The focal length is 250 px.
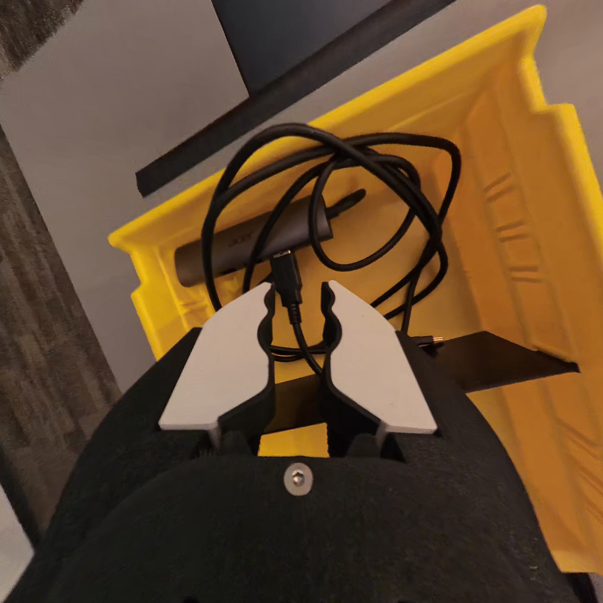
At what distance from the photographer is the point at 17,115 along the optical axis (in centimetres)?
27.5

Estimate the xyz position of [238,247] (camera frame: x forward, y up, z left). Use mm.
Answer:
(161, 34, 40)

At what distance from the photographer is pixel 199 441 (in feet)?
0.195

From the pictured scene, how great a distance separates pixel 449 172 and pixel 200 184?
0.513 ft

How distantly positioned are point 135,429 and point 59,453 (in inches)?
84.75

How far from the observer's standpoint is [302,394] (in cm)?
19.4

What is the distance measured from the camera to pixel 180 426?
62mm

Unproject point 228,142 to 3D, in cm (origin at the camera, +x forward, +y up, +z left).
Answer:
(22.4, 14.1, 6.5)

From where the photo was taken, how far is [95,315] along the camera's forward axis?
11.38 inches

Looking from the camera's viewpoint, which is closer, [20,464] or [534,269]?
[534,269]

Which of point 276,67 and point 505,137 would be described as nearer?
point 505,137

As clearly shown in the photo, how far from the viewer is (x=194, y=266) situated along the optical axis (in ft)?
0.567

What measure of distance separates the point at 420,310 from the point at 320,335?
0.085 meters

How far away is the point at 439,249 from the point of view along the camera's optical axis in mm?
170

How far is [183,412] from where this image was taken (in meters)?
0.065

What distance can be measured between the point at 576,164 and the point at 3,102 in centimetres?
49.3

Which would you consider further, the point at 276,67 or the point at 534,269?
the point at 276,67
